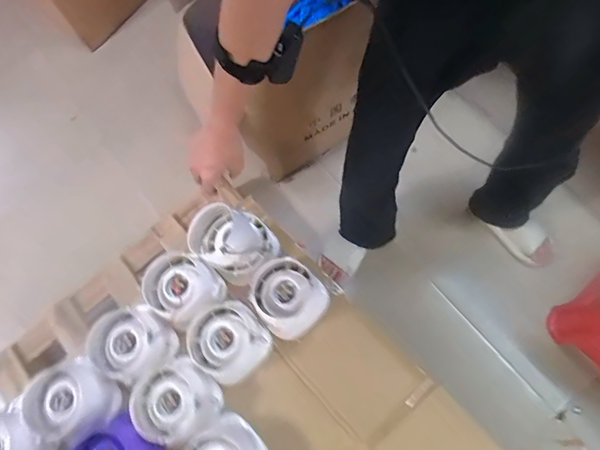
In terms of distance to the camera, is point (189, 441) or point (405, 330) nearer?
point (189, 441)

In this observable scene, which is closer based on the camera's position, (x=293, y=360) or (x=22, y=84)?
(x=293, y=360)

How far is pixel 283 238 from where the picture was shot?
1.188 metres

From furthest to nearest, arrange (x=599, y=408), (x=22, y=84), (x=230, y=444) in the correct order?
(x=22, y=84) → (x=599, y=408) → (x=230, y=444)

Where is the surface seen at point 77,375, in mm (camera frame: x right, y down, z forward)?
(-421, 285, 808)

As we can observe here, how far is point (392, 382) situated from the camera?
77.5cm

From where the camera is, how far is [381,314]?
1189 mm

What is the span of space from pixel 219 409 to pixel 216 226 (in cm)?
35.2

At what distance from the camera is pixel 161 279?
83.8 centimetres

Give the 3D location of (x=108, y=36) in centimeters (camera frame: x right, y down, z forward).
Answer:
(-69.5, -68.5, 154.7)

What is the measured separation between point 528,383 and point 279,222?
76.9cm

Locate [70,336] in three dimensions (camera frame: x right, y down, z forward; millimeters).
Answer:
(-583, 282, 1083)

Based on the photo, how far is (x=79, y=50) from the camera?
4.939 ft

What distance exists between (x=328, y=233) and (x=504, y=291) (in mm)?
509

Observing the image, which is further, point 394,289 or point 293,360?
point 394,289

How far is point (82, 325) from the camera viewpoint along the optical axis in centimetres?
110.4

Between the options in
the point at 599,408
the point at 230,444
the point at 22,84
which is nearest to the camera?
the point at 230,444

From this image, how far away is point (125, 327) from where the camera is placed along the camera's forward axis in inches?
31.89

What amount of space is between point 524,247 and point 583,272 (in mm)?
179

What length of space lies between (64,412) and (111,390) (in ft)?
0.276

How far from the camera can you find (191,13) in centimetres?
104.7

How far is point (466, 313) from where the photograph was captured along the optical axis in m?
1.175

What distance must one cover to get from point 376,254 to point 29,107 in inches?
49.44
